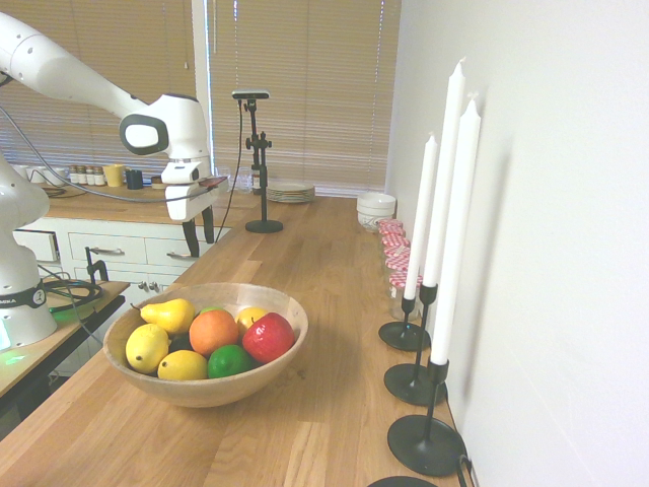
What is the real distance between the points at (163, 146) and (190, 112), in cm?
9.1
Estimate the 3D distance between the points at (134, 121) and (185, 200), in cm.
18.7
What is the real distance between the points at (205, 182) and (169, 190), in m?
0.10
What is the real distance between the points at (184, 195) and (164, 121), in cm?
15.8
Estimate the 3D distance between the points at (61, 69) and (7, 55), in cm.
8.9
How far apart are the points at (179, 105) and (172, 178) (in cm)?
14.9
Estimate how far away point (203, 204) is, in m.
0.90
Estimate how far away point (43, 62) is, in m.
0.77
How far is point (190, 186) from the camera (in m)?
0.82
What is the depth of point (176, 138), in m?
0.82
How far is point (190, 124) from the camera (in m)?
0.81
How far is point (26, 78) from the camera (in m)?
0.78
